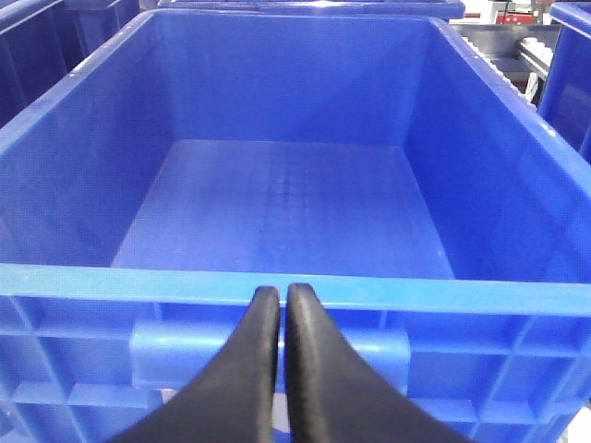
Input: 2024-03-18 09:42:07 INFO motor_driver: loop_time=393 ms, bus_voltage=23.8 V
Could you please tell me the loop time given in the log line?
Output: The loop time in the log line is 393 ms.
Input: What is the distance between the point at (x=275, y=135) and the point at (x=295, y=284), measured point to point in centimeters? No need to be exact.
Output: 48 centimeters
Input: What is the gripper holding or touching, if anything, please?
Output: Nothing that can be clearly seen.
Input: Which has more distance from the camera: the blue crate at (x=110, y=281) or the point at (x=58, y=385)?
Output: the point at (x=58, y=385)
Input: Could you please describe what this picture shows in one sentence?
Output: An empty blue plastic bin is seen from above, with a dark, narrow gripper-like part at the bottom edge and parts of other blue items around it.
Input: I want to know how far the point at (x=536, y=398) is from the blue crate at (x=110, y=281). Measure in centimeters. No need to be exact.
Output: 19 centimeters
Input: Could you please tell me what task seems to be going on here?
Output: The gripper may be approaching the blue bin, though the exact task isn't clear.
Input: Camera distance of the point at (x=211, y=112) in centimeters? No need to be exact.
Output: 57 centimeters
